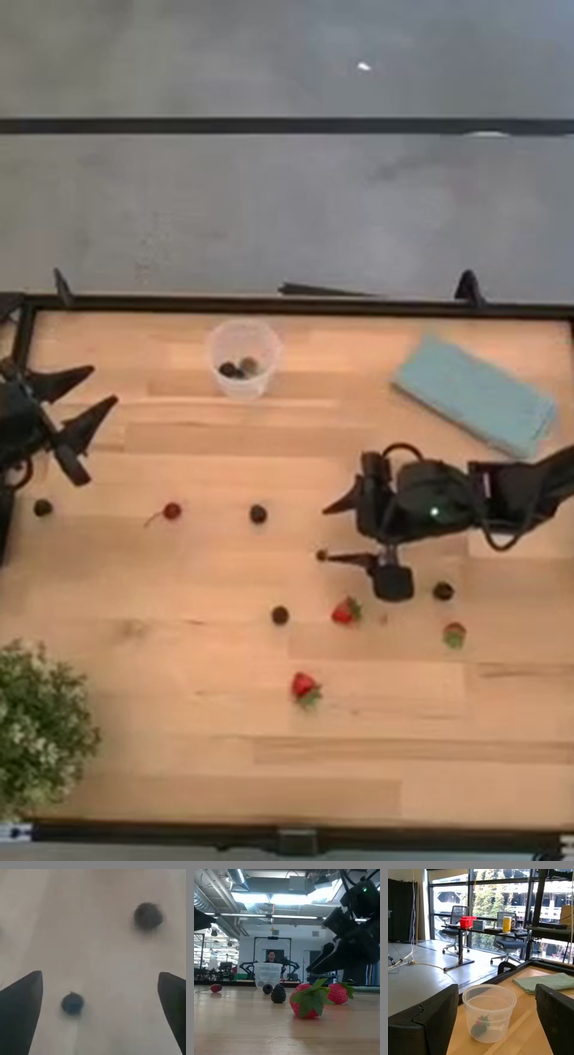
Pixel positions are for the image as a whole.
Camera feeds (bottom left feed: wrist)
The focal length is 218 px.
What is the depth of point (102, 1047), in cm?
13.5
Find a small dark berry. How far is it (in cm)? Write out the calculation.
Location: (72, 1003)
Opposite edges: (62, 999), (81, 1008)
Size in pixels = √((81 − 62)² + (1008 − 999)²) = 21 px
True size ≈ 1.4 cm
Depth = focal length × true size ÷ size in pixels = 218 × 1.4 ÷ 21 = 14.5 cm
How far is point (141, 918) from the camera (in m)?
0.186
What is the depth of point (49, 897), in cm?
21.2
